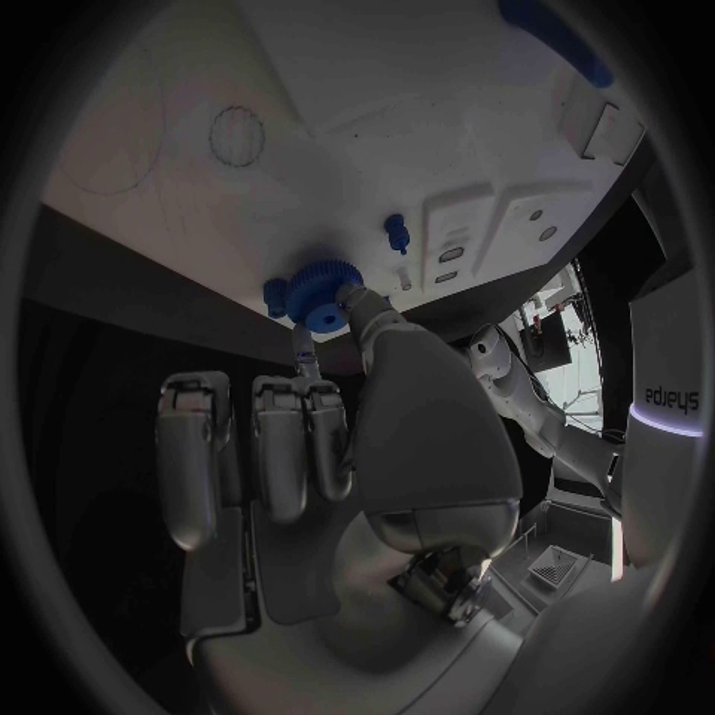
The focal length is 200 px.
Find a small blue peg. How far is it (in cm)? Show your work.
Pixel: (396, 230)
Endpoints: (391, 215), (403, 253)
Apparent size = √((403 − 391)² + (253 − 215)²) = 40 px
Physical size ≈ 2.3 cm
Depth = focal length × physical size ÷ apparent size = 200 × 2.3 ÷ 40 = 11.5 cm
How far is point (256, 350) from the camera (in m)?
0.290
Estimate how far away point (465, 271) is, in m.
0.197
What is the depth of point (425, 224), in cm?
12.3
